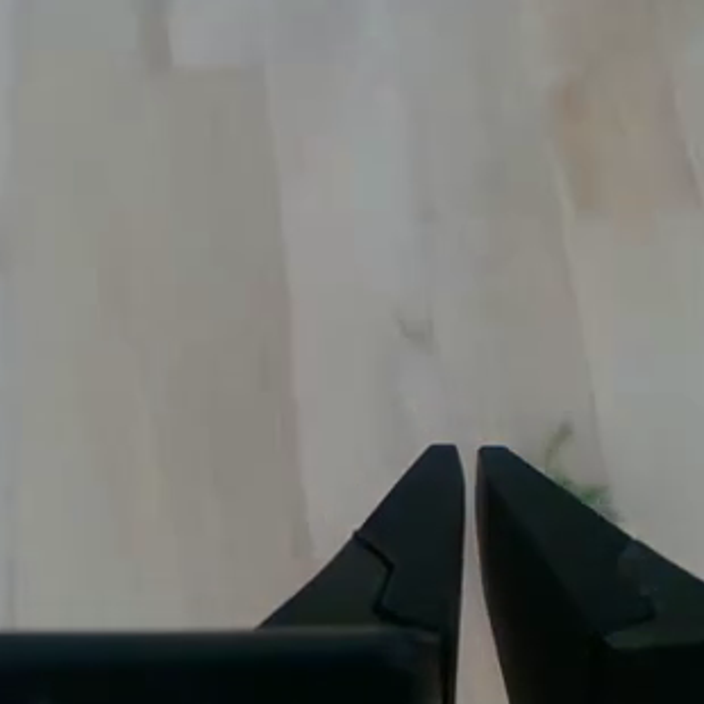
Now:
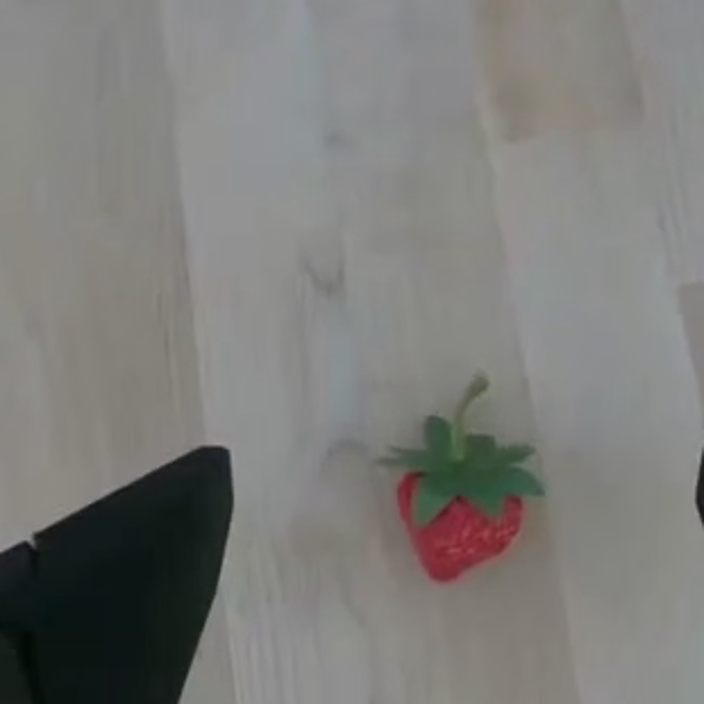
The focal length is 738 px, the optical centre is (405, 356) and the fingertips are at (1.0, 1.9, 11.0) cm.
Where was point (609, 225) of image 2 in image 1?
[672, 293]
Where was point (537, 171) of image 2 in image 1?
[607, 248]
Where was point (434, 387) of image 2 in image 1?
[517, 426]
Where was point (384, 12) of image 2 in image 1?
[469, 107]
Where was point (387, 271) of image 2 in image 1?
[470, 325]
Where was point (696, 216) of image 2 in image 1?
out of view
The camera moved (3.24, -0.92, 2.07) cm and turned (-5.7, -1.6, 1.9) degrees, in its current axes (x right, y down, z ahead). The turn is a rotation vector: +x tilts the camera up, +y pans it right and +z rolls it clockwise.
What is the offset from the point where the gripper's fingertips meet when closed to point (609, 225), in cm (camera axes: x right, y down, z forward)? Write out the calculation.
Match in image 1: (672, 293)
Lens distortion: small
With the camera's turn undone = (672, 293) rotated by (5.7, 1.6, -1.9) degrees = (696, 208)
Parallax in x = 696 - 609 = 87 px
Pixels from centre = 696 - 405 = 291 px
Depth = (focal length * move right - pixels from centre * move ahead) / parallax = (738 * 3.24 - 291 * 2.07) / 87 = (2391.12 - 602.37) / 87 = 1788.75 / 87 = 20.6 cm
Right of the camera = (x - centre x) * depth / focal length = (609 - 405) * 20.6 / 738 = 5.7 cm
Down from the camera = (y - centre y) * depth / focal length = (225 - 356) * 20.6 / 738 = -3.7 cm
From the fingertips = (right, down, depth) - fingertips = (5.7, -3.7, 20.6) - (1.0, 1.9, 11.0) = (4.7, -5.6, 9.6) cm
Is that point where the fingertips would close? no
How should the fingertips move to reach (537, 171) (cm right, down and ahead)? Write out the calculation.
Match in image 1: (607, 248)
Lens distortion: small
With the camera's turn undone = (607, 248) rotated by (5.7, 1.6, -1.9) degrees = (629, 163)
Parallax in x = 629 - 537 = 92 px
Pixels from centre = 629 - 405 = 224 px
Depth = (focal length * move right - pixels from centre * move ahead) / parallax = (738 * 3.24 - 224 * 2.07) / 92 = (2391.12 - 463.68) / 92 = 1927.44 / 92 = 21.0 cm
Right of the camera = (x - centre x) * depth / focal length = (537 - 405) * 21.0 / 738 = 3.8 cm
Down from the camera = (y - centre y) * depth / focal length = (171 - 356) * 21.0 / 738 = -5.3 cm
From the fingertips = (right, down, depth) - fingertips = (3.8, -5.3, 21.0) - (1.0, 1.9, 11.0) = (2.8, -7.2, 10.0) cm
Is that point where the fingertips would close? no
